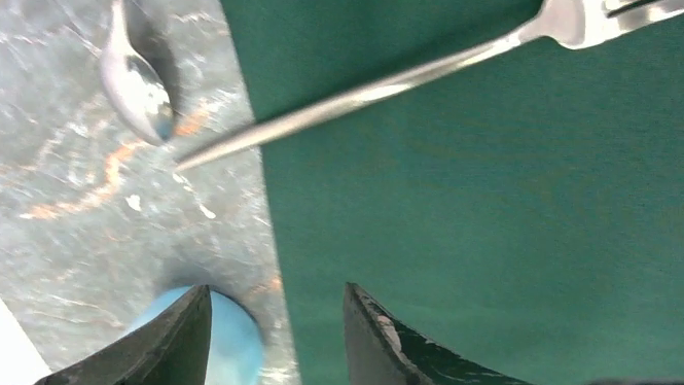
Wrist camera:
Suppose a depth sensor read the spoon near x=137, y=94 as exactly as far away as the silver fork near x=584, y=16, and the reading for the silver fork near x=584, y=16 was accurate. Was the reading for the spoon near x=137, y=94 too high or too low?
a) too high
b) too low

b

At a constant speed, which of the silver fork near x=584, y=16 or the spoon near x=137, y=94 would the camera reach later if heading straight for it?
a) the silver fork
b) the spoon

b

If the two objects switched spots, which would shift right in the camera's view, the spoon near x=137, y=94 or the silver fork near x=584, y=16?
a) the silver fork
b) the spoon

b

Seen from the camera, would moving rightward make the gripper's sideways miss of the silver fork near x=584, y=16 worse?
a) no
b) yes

a

